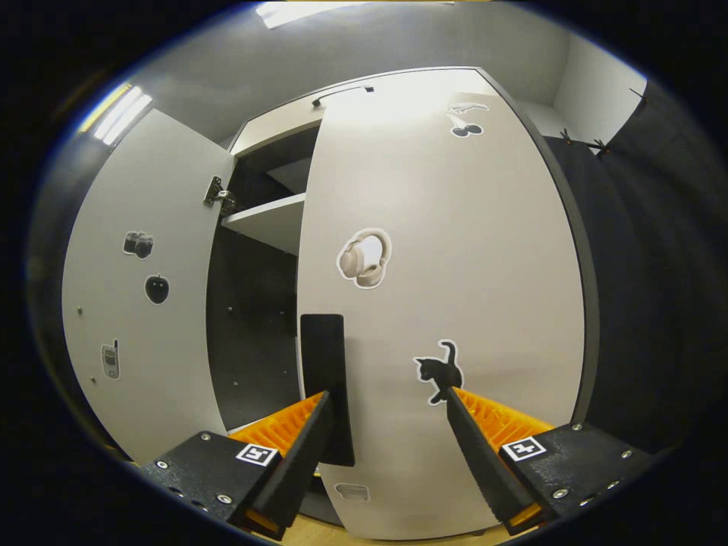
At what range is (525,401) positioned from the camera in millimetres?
141

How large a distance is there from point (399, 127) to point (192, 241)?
15.78 inches

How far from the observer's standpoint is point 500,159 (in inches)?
7.65

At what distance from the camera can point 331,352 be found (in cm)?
17.1

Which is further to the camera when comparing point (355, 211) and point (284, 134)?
point (284, 134)

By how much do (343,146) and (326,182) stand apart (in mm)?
64

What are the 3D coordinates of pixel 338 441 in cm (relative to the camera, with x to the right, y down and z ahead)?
(-2.5, 15.6, 15.3)

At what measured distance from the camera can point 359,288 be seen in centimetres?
20.9

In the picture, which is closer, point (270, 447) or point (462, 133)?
point (270, 447)

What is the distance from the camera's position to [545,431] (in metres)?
0.060

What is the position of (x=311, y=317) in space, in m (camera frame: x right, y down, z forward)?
(-0.040, 0.038, 0.178)

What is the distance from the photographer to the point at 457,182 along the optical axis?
0.663 ft

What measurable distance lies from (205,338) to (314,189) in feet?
1.206

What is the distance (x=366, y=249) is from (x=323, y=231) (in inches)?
2.06

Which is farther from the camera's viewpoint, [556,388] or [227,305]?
[227,305]

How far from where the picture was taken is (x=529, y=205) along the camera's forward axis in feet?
0.578

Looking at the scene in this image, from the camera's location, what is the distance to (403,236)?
0.676ft
